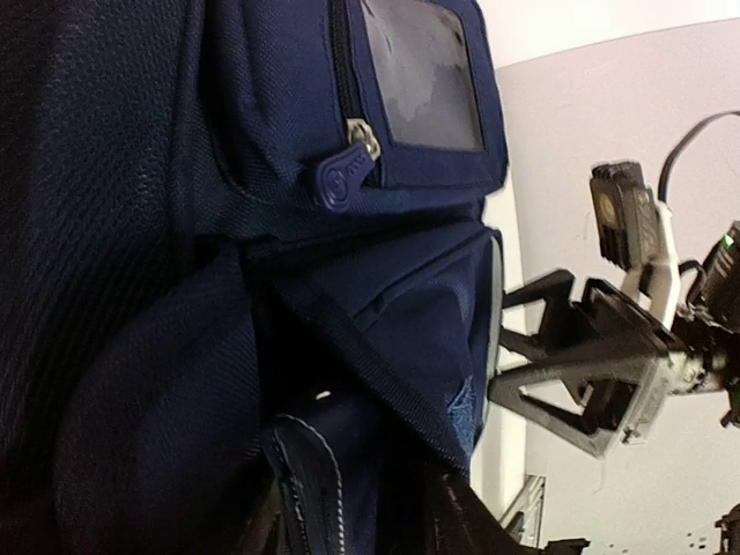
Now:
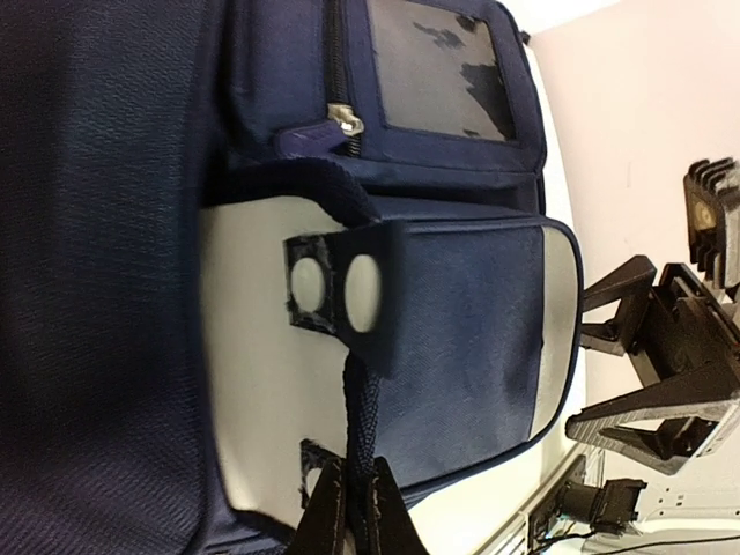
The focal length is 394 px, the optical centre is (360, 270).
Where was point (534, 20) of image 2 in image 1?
[504, 51]
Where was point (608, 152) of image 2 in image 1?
[567, 200]
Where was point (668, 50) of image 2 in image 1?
[641, 98]
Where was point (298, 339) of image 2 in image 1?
out of view
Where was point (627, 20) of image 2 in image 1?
[600, 62]
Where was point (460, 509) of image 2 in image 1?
out of view
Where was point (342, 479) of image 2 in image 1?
on the gripper
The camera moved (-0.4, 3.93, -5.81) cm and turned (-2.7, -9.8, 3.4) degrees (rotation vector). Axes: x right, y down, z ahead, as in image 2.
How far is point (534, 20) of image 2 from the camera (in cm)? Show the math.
Match in image 1: (504, 51)
Lens distortion: too large to triangulate
Depth ≈ 56.7 cm
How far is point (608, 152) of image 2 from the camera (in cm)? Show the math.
Match in image 1: (567, 200)
Lens distortion: too large to triangulate
Depth ≈ 55.7 cm
